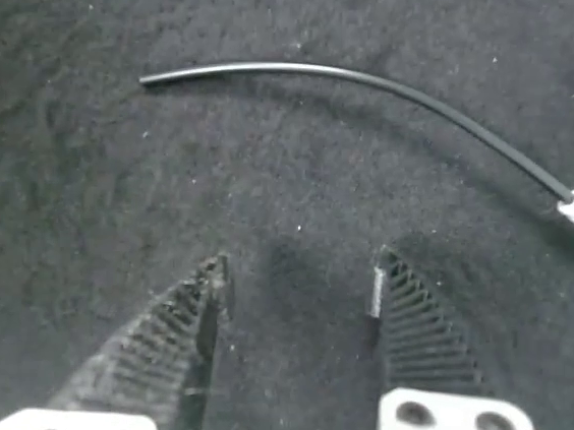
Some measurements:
**Question:** What's the distance to the point at (380, 97) from the camera position?
**Answer:** about 13.7 cm

**Question:** Estimate depth: the point at (541, 73).
**Answer:** about 13.9 cm

**Question:** Please estimate how far the point at (552, 8) lies from the point at (308, 102).
**Answer:** about 7.7 cm

**Question:** Could you estimate how far the point at (308, 102) is from the camera?
**Answer:** about 13.6 cm

